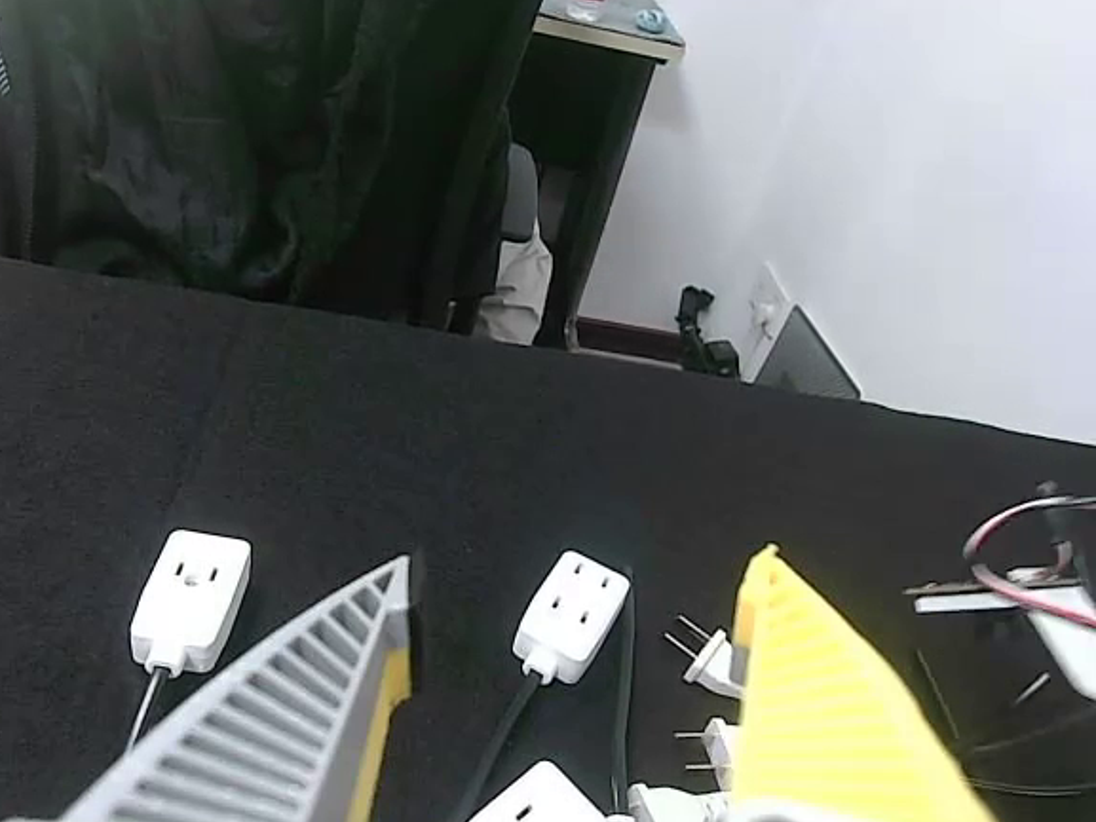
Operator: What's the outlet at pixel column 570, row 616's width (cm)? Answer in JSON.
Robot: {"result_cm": 3.0}
